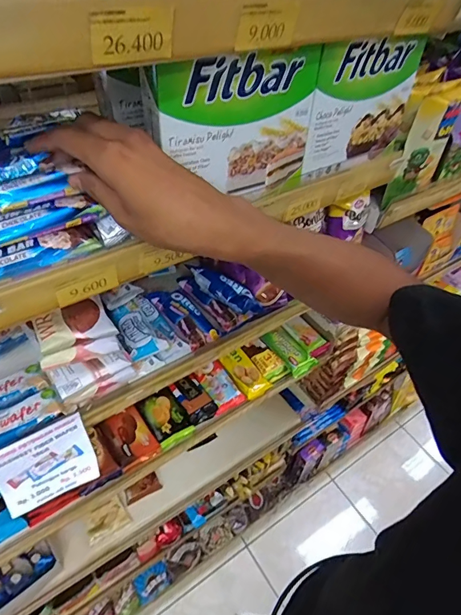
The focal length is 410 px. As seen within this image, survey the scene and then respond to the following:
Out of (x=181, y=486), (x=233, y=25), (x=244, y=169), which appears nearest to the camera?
(x=233, y=25)

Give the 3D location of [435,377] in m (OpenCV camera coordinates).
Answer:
(0.175, 0.060, 0.349)

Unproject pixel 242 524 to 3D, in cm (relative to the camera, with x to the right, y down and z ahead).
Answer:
(3.4, 63.5, 119.5)

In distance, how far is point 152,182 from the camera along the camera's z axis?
11.04 inches

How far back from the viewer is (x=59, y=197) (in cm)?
33.3

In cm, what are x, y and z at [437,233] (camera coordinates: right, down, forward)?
(41.8, -15.0, 82.4)

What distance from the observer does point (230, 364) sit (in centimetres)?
72.6

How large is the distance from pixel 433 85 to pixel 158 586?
126.2cm

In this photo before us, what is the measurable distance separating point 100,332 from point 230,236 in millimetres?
216

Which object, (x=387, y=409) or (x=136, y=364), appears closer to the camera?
(x=136, y=364)

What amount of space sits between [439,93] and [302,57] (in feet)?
0.843

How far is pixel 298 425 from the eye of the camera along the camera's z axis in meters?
0.995

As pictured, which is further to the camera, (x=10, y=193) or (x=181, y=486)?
(x=181, y=486)

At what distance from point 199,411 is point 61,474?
25.5cm

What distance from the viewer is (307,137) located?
40.0 centimetres

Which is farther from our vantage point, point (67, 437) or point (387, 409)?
point (387, 409)

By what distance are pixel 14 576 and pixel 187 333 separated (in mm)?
564

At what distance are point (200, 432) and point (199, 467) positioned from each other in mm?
259

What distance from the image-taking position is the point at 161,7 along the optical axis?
236 mm

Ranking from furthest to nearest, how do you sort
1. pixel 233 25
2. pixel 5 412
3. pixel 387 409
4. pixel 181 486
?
pixel 387 409 > pixel 181 486 > pixel 5 412 > pixel 233 25

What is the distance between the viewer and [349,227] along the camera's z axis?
57.2cm

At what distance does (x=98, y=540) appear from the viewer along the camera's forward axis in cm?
77.1

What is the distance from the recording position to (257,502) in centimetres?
123.4
